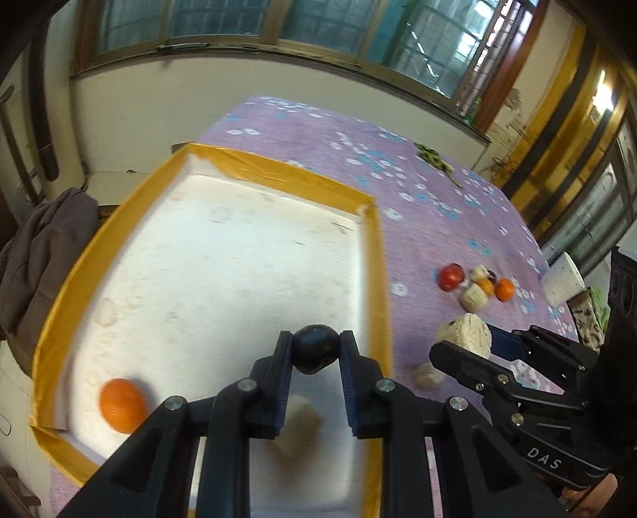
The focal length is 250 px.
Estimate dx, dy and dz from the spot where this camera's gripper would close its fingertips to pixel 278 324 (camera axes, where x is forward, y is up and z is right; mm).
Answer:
(56, -4, -28)

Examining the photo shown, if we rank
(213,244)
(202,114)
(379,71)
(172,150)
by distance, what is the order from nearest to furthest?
(213,244) < (172,150) < (379,71) < (202,114)

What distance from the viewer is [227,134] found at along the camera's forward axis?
0.342 metres

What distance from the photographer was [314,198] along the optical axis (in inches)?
10.78

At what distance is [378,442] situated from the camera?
0.127 m

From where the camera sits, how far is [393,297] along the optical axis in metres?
0.241

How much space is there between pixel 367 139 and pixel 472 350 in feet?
1.707

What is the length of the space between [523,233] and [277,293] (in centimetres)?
72.4

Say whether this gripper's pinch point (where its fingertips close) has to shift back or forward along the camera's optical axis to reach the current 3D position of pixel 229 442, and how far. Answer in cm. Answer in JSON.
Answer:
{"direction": "back", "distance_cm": 7.8}

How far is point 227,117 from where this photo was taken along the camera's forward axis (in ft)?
1.273

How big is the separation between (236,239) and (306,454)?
0.191 metres

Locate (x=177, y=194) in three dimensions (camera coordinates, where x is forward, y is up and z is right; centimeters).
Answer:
(22.7, 8.7, -15.0)

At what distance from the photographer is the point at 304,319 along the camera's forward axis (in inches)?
7.74

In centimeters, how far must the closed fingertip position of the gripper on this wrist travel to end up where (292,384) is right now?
5.7

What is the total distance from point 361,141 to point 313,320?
17.16 inches

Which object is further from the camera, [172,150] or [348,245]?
[172,150]

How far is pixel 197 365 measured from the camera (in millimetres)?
148

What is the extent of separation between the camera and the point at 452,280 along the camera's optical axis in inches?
10.06

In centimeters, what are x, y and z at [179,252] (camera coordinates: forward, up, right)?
(19.1, 1.9, -11.8)

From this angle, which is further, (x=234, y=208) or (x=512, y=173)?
(x=512, y=173)

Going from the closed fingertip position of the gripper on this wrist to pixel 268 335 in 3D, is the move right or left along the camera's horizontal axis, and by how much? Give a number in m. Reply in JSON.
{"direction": "left", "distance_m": 0.034}

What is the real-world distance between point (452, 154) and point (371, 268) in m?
1.439

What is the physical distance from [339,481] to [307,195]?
27.9cm

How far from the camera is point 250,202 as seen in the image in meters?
0.253

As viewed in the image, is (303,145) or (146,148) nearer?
(303,145)

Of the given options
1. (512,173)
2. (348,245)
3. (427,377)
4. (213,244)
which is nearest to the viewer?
(427,377)

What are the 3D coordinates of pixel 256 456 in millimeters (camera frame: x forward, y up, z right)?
(125, -118, -38)
